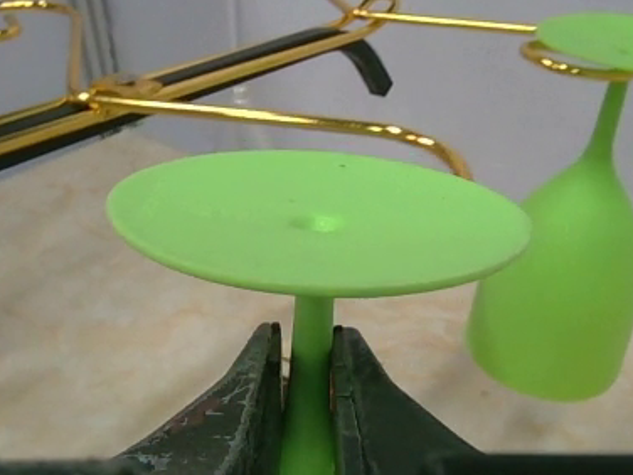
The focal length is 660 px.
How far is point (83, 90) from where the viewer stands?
21.9 centimetres

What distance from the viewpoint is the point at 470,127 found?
605 millimetres

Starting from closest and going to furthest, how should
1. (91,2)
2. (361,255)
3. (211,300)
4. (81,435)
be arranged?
(361,255) < (81,435) < (211,300) < (91,2)

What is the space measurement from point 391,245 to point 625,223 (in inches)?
8.13

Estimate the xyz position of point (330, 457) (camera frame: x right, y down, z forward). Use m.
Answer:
(0.003, 0.042, 0.124)

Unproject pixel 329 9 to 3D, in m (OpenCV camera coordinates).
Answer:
(0.013, -0.223, 0.649)

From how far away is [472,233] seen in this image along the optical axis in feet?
0.405

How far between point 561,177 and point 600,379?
9.9 cm

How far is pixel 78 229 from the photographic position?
2.265 feet

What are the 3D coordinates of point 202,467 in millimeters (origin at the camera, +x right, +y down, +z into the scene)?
(-13, 26, 75)

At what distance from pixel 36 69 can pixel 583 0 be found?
2.186ft

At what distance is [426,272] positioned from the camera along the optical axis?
0.110m

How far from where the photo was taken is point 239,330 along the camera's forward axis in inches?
21.66

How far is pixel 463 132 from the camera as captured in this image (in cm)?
61.3

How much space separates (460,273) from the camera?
0.109 metres

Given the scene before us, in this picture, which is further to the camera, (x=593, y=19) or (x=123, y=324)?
(x=123, y=324)

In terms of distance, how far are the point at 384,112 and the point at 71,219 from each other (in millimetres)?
351

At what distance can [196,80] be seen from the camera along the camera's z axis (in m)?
0.241

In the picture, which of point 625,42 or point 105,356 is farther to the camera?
point 105,356

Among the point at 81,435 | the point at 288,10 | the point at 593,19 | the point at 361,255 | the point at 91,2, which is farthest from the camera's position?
the point at 91,2

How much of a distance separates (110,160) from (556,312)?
0.664m

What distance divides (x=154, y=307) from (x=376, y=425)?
0.509 meters
